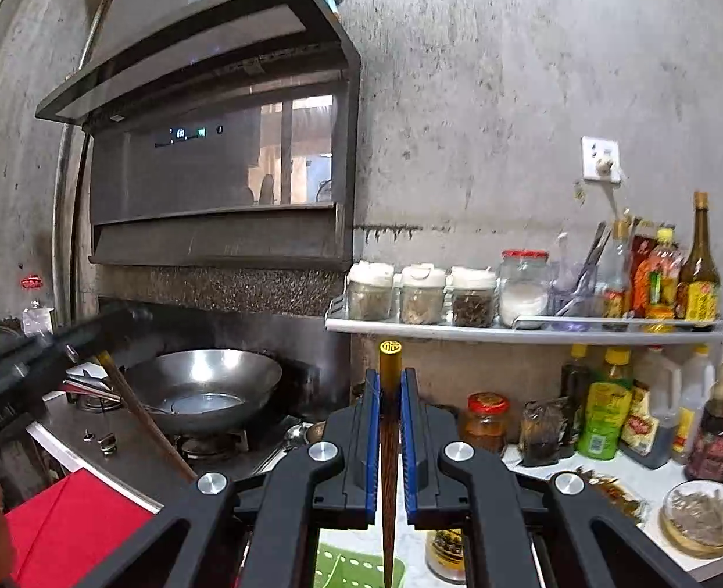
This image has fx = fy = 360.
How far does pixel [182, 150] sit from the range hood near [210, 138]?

around 9.4 centimeters

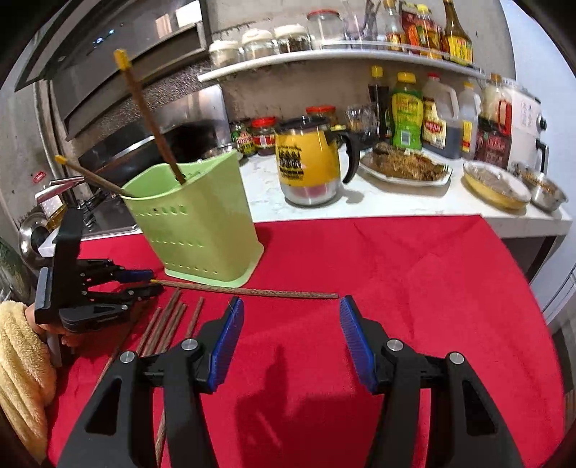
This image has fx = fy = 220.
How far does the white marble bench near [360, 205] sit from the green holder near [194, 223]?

around 25.4 centimeters

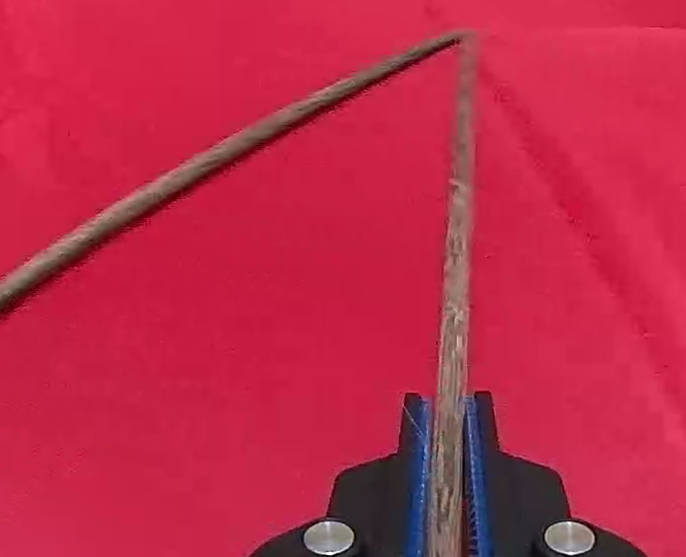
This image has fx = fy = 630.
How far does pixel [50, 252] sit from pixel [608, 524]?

around 15.6 centimeters

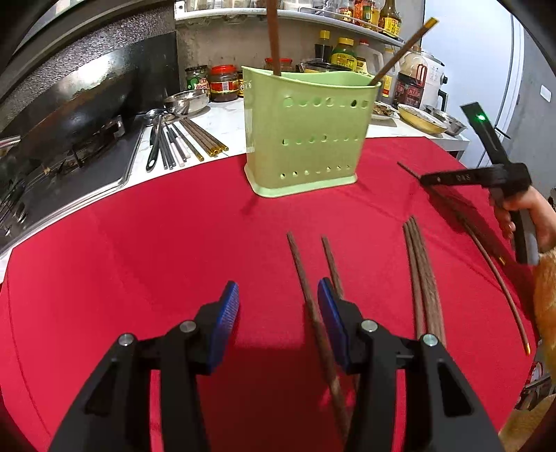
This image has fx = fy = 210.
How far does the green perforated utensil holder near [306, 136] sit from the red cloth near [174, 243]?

around 16.2 centimeters

